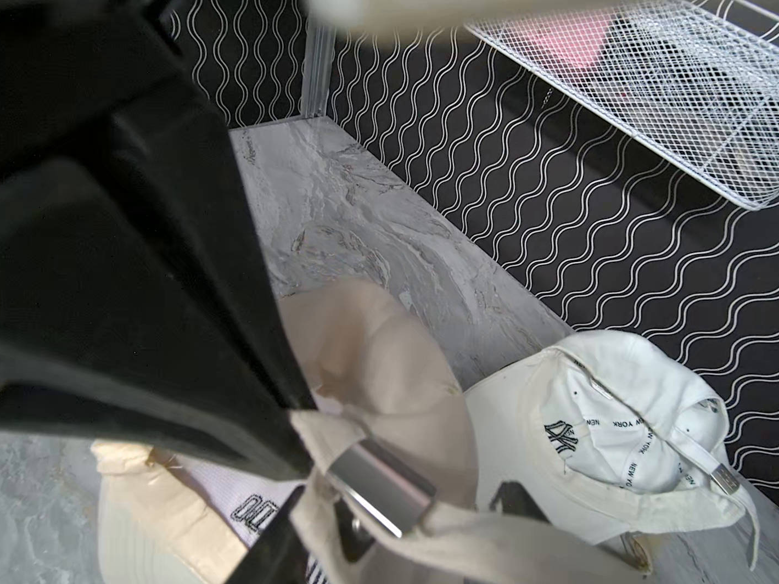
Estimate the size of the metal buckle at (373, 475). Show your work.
Real span ~ 2.0 cm
Opposite edges: (345, 450), (421, 518)
Span in the image = sqrt((421 - 345)**2 + (518 - 450)**2) = 102 px
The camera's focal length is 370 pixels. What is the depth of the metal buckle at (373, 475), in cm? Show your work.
Distance = focal length * real span / span in the image = 370 * 2.0 / 102 = 7.3 cm
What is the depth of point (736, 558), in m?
0.476
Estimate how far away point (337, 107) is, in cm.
84.1
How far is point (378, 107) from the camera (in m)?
0.772
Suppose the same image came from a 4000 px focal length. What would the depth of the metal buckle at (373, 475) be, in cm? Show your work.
Distance = focal length * real span / span in the image = 4000 * 2.0 / 102 = 78.4 cm
